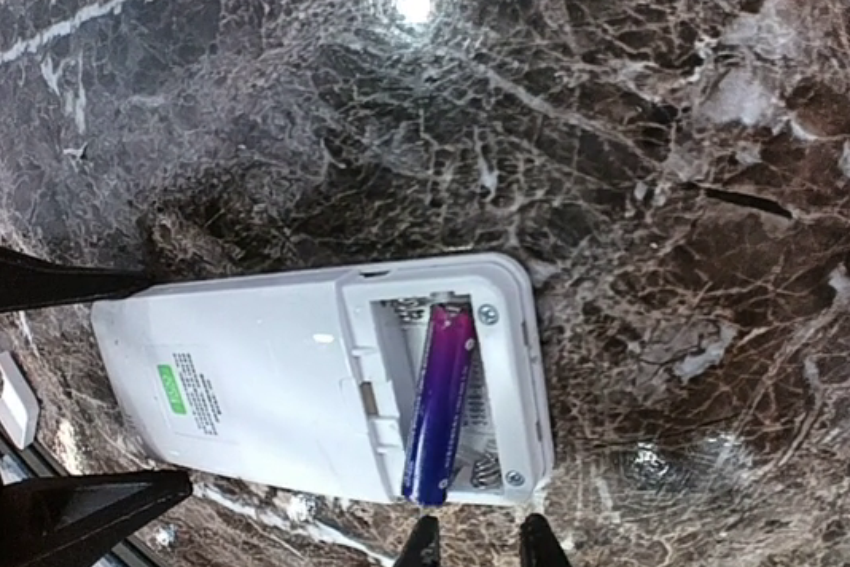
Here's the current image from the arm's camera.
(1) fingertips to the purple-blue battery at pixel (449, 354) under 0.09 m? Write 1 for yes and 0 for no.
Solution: 1
